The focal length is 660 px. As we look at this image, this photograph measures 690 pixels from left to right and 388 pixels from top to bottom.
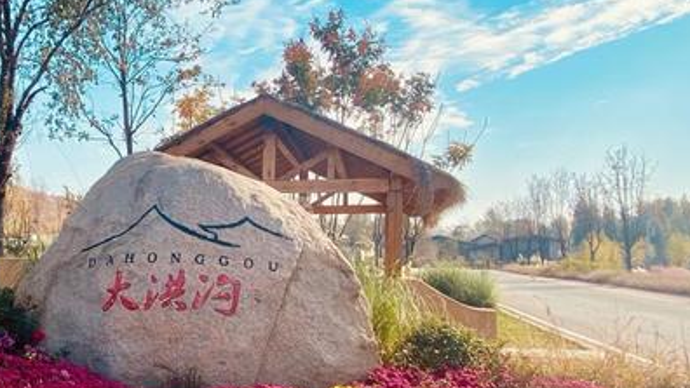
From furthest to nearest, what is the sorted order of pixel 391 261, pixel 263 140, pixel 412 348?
pixel 263 140 → pixel 391 261 → pixel 412 348

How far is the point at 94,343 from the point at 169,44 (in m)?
14.3

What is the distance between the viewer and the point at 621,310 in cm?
1819

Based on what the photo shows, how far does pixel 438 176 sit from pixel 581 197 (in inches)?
1810

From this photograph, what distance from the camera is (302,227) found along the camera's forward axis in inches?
234

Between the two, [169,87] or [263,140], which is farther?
[169,87]

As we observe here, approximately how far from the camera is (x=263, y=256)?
5.56 meters

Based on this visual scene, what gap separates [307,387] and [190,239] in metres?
1.53

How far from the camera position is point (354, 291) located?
5.79m

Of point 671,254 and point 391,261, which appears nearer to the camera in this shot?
point 391,261

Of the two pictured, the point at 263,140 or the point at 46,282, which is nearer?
the point at 46,282

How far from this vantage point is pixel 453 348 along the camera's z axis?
625 centimetres

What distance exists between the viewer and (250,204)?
5828 mm

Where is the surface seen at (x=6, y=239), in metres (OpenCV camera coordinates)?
(-7.02, 0.93, 14.07)

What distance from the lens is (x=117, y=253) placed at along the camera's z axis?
18.1 ft

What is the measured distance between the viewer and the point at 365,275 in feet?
24.3

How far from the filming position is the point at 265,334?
17.6 feet

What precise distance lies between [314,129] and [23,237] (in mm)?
7143

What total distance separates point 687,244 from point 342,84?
1556 inches

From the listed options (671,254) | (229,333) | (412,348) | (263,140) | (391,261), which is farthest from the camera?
(671,254)

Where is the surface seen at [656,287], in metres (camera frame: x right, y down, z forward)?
(13.32, 4.02, 28.20)

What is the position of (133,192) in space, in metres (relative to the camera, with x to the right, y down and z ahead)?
(-1.86, -0.02, 5.91)

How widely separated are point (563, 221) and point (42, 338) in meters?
60.9
